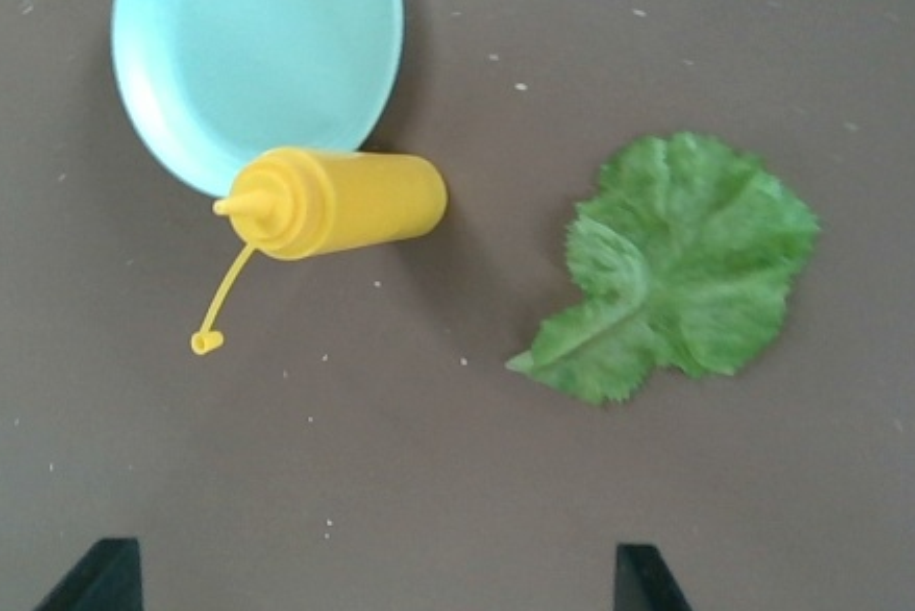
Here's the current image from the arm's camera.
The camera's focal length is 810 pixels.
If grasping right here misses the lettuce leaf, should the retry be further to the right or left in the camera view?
Right.
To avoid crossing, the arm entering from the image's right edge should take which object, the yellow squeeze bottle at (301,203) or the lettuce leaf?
The lettuce leaf.
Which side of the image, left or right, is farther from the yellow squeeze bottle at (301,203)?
Right.
